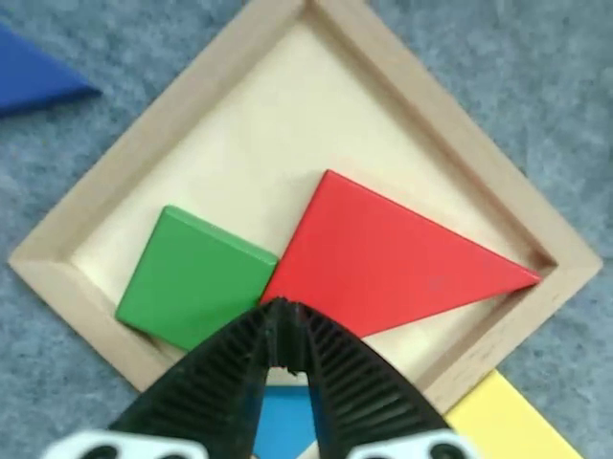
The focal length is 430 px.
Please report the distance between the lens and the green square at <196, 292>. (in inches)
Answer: 4.9 inches
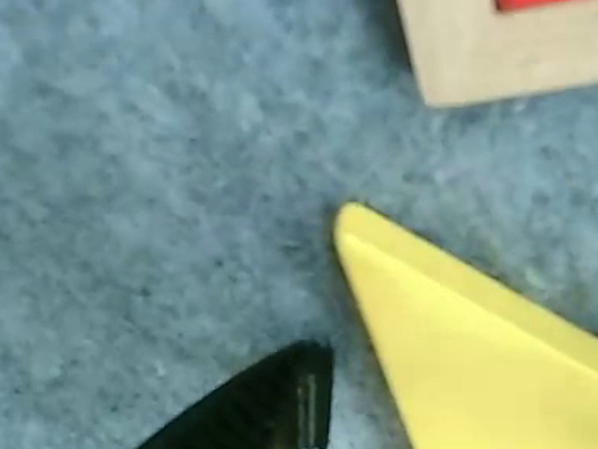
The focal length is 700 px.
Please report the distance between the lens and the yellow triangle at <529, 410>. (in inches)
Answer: 4.5 inches
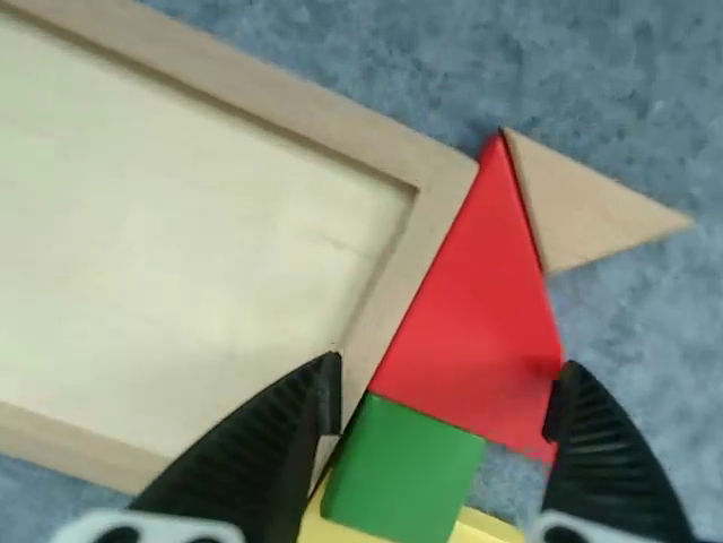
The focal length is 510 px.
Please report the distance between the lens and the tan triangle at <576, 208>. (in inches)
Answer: 4.5 inches
